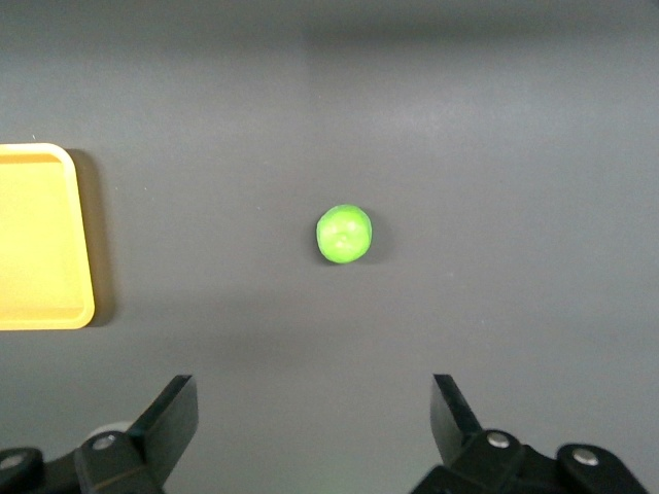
Determine whether the apple is positioned at a distance of less than 200 mm from the camera. True or false? Answer: false
camera to the spot at pixel column 114, row 362 distance pls
(in millimeters) Reply in plain English. Answer: Around 617 mm.
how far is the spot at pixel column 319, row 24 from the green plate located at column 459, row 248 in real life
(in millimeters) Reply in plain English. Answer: I don't see a green plate.
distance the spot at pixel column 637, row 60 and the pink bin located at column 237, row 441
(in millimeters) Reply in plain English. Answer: I'd need a view that shows the pink bin, and this one doesn't.
